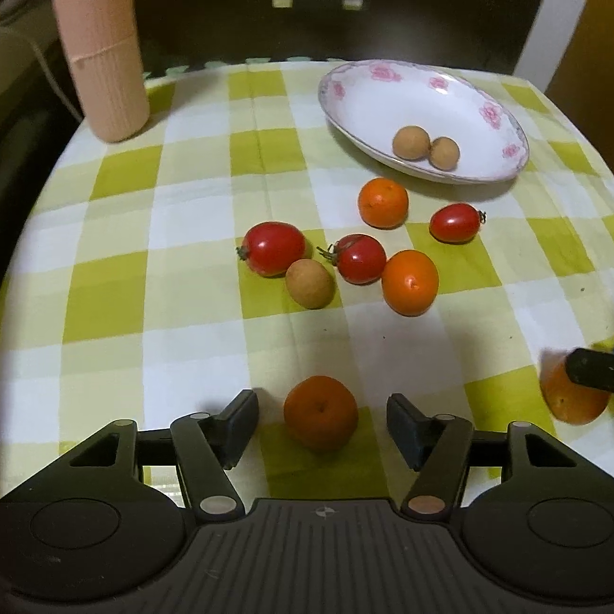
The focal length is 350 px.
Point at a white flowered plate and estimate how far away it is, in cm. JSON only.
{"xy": [372, 95], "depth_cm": 27.9}
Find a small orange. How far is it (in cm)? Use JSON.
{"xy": [320, 412], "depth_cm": 14.5}
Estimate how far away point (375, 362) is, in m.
0.18
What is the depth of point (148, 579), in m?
0.04
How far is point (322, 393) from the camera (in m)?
0.15
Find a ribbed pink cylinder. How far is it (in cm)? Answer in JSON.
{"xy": [101, 71], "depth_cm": 17.2}
